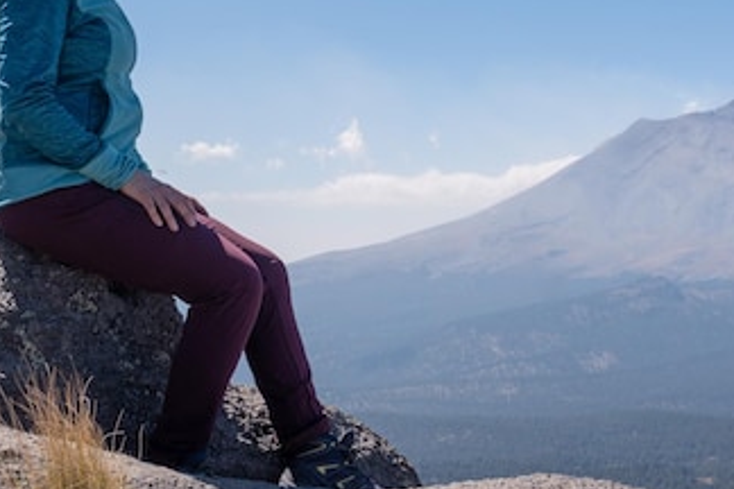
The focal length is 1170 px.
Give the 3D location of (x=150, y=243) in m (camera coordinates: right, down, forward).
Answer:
(-1.15, -0.01, 6.27)

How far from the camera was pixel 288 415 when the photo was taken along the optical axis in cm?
695

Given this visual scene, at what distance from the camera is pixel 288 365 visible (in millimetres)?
6780

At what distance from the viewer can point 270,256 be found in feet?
22.1

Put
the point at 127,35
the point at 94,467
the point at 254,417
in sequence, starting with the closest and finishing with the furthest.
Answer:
the point at 94,467 < the point at 127,35 < the point at 254,417

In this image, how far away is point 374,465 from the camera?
7967 millimetres

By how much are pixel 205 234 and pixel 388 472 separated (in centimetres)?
259

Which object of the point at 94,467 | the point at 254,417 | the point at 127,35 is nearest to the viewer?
the point at 94,467

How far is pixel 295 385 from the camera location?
683 centimetres

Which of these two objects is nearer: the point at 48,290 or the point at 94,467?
the point at 94,467

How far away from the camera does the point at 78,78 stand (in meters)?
6.32

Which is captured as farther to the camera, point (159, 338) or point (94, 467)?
point (159, 338)

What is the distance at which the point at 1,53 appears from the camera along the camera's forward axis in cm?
608

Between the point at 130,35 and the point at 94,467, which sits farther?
the point at 130,35

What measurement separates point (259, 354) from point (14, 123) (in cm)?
190

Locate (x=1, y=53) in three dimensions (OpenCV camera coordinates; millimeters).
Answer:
(-1916, -1001, 6084)

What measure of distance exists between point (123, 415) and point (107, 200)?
56.1 inches

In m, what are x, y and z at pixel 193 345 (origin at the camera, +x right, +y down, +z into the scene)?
(-0.92, 0.53, 6.28)

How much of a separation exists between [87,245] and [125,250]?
270mm

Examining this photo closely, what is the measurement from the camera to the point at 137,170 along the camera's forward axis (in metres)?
6.13

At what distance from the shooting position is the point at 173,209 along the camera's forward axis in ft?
20.6

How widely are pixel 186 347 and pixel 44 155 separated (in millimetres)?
1281

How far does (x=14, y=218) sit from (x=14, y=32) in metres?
1.17
